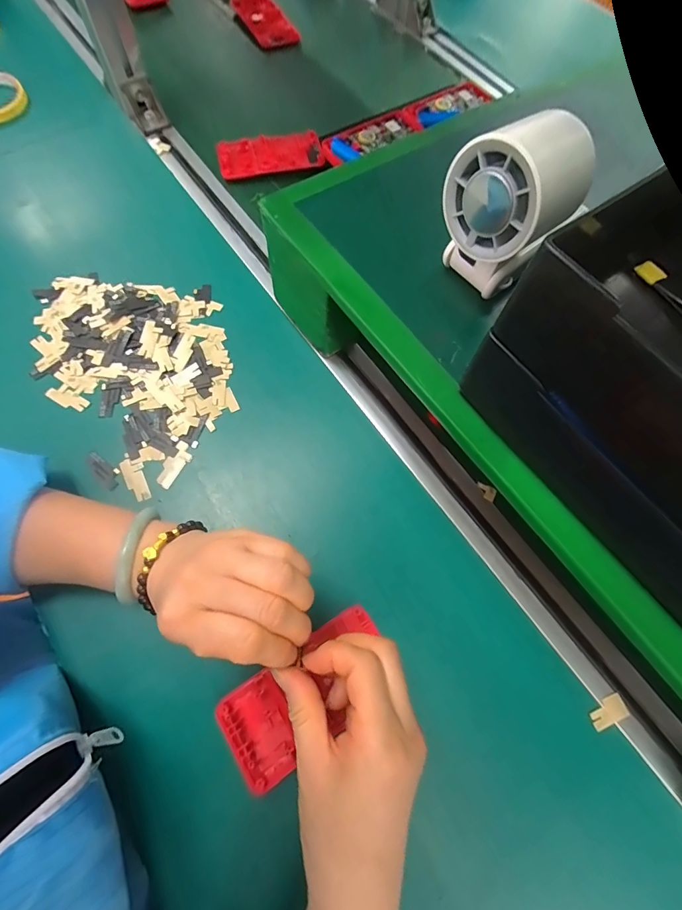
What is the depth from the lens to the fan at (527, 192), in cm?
23.6
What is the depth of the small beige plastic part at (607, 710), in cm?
28.5
